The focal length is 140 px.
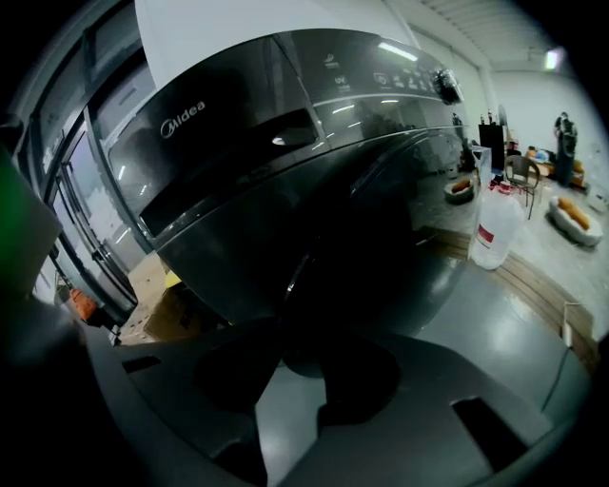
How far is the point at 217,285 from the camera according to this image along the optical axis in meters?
0.148

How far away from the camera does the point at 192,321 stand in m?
0.724

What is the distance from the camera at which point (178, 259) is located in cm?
12.2

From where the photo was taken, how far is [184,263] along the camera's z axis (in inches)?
4.95

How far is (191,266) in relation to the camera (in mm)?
129

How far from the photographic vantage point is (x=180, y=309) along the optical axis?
0.677 m

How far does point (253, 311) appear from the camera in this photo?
17.8cm

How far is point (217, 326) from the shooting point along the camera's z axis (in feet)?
3.003
